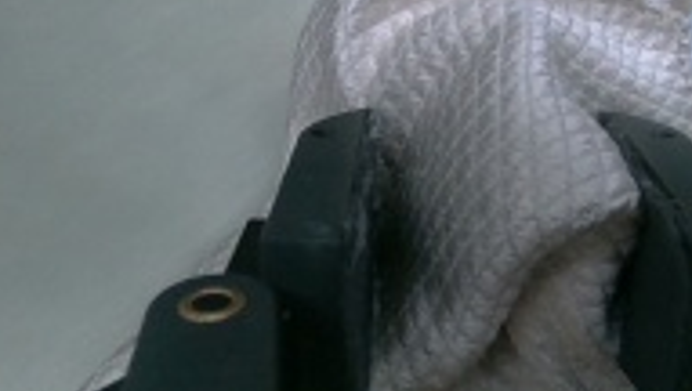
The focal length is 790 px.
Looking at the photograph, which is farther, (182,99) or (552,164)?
(182,99)

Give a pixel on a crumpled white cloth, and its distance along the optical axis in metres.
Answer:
(519, 106), 0.086 metres

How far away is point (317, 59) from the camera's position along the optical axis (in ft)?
0.38

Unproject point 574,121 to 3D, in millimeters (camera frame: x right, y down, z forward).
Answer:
(25, -8, 84)

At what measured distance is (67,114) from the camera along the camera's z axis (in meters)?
0.15

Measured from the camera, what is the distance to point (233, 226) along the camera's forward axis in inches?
5.12

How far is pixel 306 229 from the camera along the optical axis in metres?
0.07

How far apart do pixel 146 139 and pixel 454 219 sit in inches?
2.86

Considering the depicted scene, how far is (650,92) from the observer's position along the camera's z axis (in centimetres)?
9.3

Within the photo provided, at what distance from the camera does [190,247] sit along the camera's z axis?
13.0 cm

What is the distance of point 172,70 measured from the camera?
0.485 ft

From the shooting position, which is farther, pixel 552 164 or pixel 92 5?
pixel 92 5

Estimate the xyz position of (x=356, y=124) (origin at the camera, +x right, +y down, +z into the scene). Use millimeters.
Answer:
(1, -8, 93)

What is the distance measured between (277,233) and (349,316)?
0.01 m

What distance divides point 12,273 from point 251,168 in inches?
1.63

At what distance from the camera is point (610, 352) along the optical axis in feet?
0.27

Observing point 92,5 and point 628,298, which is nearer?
point 628,298

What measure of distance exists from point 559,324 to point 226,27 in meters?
0.09
